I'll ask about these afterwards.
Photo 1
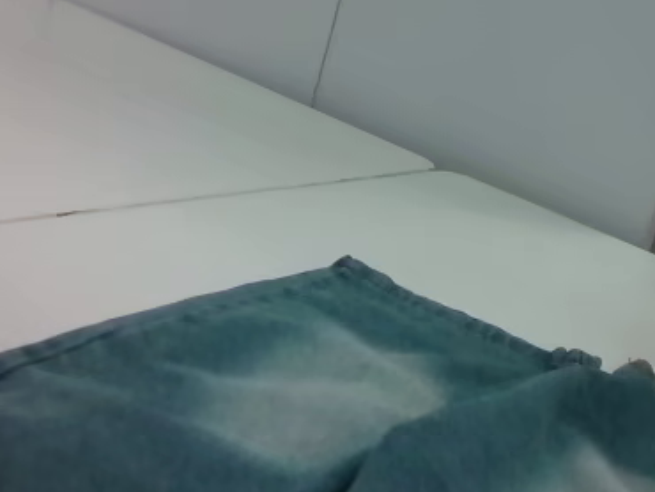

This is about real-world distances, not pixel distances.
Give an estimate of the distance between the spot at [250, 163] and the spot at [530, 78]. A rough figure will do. Straight line: 312 mm.
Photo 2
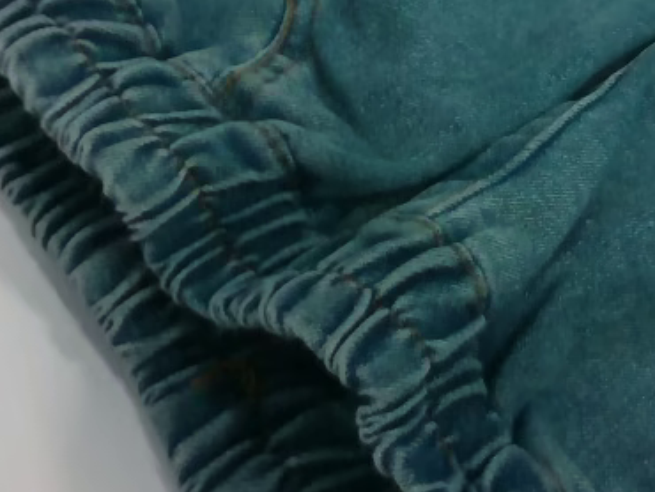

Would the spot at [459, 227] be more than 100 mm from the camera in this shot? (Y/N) Y
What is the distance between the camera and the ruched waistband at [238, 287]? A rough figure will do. Maybe 230 mm.
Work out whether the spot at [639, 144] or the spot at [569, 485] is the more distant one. The spot at [639, 144] is further.
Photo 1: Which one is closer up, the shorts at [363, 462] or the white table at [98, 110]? The shorts sit closer.
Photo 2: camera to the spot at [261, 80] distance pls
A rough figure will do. Looks like 263 mm.
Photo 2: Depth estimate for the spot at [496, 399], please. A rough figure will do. Looks like 254 mm.
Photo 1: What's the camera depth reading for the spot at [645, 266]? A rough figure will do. It's 893 mm away.
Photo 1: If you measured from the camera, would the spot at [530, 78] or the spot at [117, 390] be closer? Closer: the spot at [117, 390]
